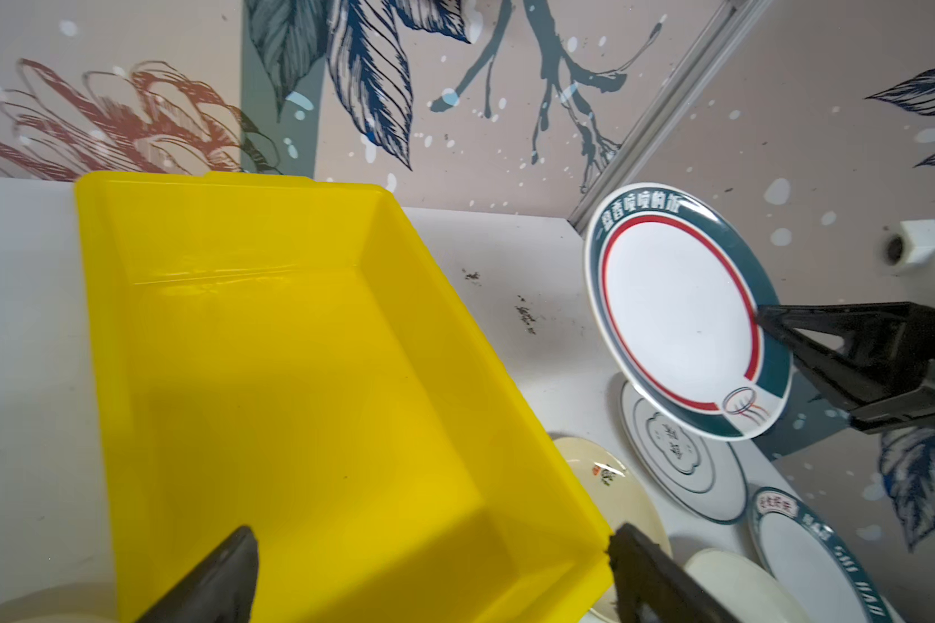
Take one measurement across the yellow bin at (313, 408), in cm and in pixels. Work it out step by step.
Physical span ≈ 25.1 cm
Edges: (100, 421), (537, 421)
Apparent span = 537 - 100 = 437 px
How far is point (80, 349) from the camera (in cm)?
27.9
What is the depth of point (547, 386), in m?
0.453
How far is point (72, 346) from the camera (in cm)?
27.8
